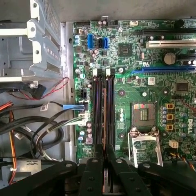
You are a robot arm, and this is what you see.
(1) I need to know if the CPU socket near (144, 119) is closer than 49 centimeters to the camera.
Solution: yes
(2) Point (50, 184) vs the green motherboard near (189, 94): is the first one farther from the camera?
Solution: no
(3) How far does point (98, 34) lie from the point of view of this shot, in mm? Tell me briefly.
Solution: Point (98, 34) is at a depth of 267 millimeters.
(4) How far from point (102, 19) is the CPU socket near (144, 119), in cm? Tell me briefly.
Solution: The actual distance between the CPU socket near (144, 119) and point (102, 19) is close to 17.9 centimeters.
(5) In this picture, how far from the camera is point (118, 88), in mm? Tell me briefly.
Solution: Relative to the camera, point (118, 88) sits at a depth of 277 millimeters.
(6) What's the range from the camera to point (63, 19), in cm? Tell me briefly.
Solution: Point (63, 19) is at a depth of 26.1 centimeters.
